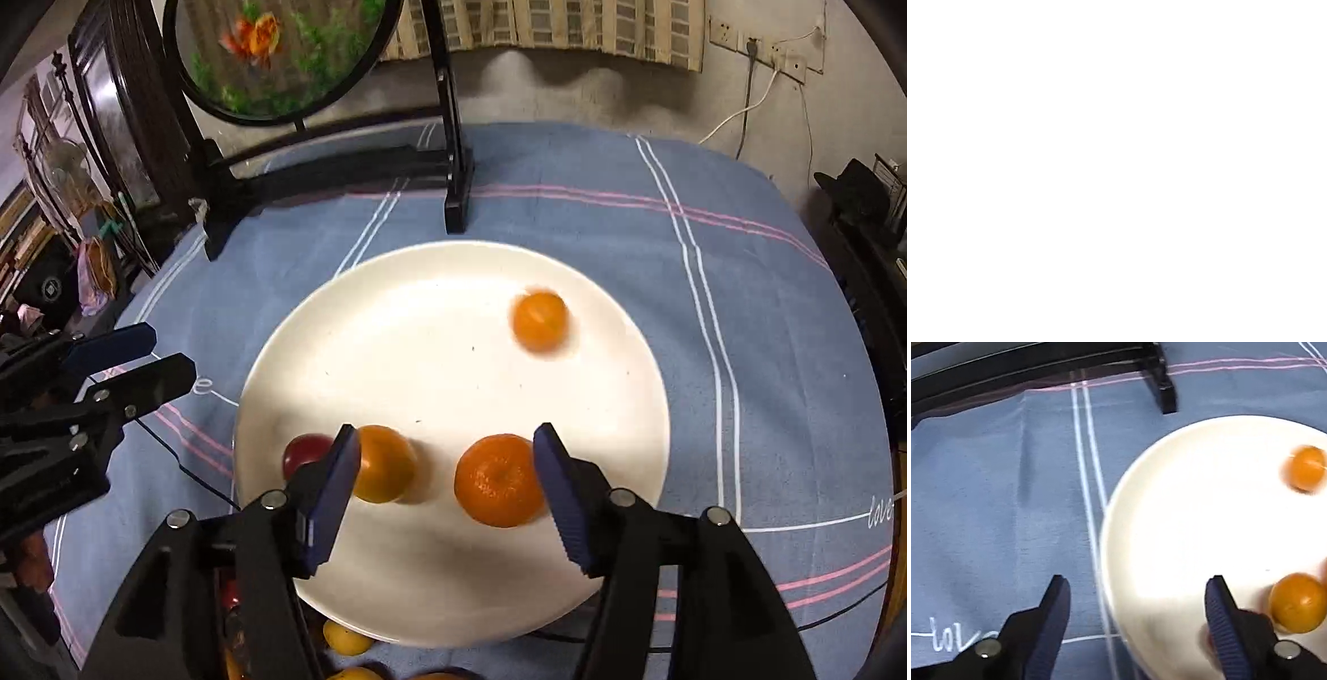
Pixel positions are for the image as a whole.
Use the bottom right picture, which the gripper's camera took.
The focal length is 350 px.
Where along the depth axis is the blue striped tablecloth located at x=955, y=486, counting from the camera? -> around 29.8cm
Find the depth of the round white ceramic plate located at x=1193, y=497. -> around 26.7cm
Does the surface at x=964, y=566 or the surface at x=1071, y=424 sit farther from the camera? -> the surface at x=1071, y=424
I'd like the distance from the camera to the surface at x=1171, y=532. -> around 25.1cm
